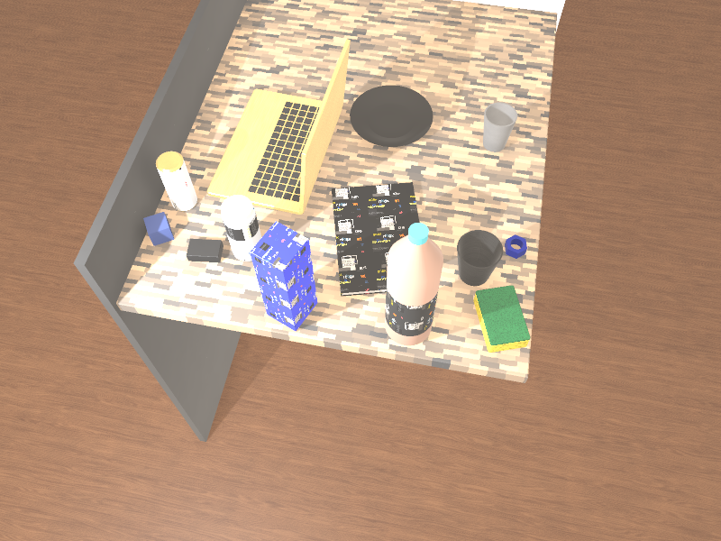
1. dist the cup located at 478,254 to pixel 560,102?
164 cm.
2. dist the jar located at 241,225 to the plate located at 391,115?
49 cm.
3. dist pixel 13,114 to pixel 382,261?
209 cm.
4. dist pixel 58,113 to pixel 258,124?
159 cm.
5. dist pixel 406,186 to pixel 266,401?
97 cm.
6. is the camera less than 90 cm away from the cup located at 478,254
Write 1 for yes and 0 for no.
0
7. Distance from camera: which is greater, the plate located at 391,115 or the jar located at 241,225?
The plate.
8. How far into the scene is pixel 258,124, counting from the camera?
152 cm.
